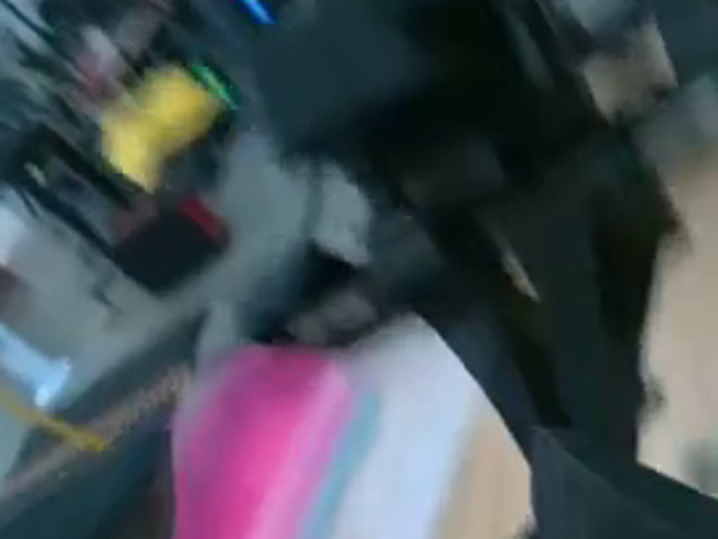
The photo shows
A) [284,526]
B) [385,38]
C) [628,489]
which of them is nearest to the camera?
[628,489]

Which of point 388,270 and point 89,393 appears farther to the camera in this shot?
point 89,393

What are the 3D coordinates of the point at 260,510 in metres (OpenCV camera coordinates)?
(-0.072, 0.174, 0.611)

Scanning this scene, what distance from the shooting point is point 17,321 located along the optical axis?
15.534 feet

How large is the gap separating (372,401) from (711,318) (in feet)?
0.812

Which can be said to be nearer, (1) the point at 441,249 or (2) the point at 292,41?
(2) the point at 292,41

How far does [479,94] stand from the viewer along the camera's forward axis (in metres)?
0.226

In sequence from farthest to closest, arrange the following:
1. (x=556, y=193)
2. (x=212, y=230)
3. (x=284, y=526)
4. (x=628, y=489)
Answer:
(x=212, y=230) > (x=284, y=526) > (x=556, y=193) > (x=628, y=489)

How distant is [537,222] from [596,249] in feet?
0.066

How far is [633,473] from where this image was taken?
0.093 meters

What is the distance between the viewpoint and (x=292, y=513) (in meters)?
0.577

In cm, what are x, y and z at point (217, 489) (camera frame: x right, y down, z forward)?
(-11.2, 17.4, 66.6)

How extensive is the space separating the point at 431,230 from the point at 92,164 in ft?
15.395

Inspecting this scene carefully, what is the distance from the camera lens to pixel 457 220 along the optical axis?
239 millimetres

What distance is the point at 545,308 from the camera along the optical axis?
0.709 feet

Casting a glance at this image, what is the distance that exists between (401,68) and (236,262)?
3601 millimetres

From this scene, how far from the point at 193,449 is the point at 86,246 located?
429.2 centimetres

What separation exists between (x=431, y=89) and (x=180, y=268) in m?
3.882

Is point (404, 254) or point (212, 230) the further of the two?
point (212, 230)

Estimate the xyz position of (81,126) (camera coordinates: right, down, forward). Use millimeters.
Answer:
(-1513, -776, 4630)

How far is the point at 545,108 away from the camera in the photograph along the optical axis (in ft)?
0.744

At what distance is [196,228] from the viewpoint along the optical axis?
151.99 inches

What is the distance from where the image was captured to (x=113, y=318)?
4.617m
